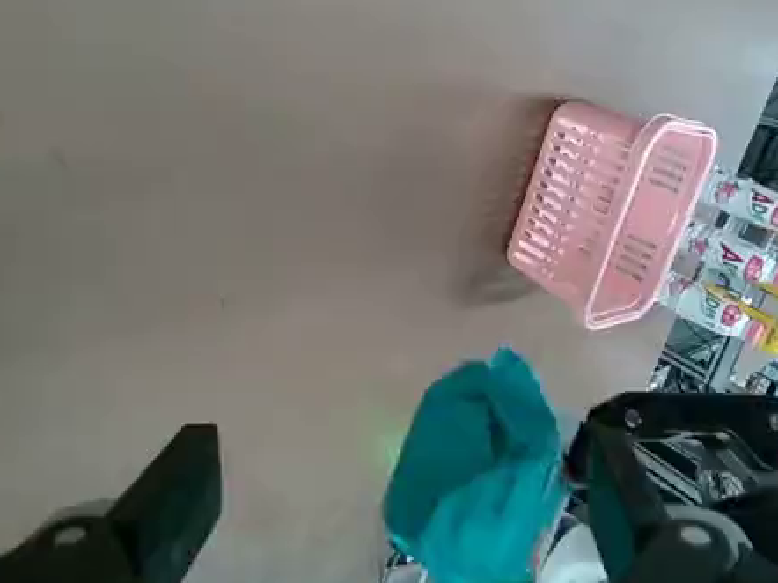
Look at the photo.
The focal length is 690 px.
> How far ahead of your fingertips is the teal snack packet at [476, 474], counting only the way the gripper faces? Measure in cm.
4 cm
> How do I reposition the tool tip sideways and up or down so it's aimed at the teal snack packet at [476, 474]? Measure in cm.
Right 2 cm, then down 3 cm
